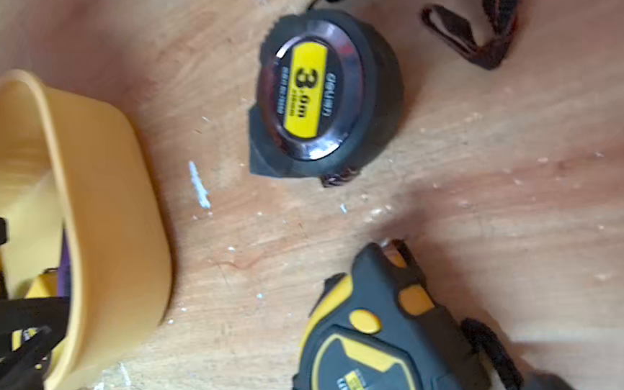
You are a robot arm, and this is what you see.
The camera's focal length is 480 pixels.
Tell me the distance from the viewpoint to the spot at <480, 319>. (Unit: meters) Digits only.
0.183
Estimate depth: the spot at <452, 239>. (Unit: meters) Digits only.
0.188
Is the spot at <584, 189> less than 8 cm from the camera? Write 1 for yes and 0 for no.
0
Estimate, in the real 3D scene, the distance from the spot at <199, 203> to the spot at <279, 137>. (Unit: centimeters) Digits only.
9.5
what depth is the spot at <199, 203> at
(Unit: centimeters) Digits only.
26.6
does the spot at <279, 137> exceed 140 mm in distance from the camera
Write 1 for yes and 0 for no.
1
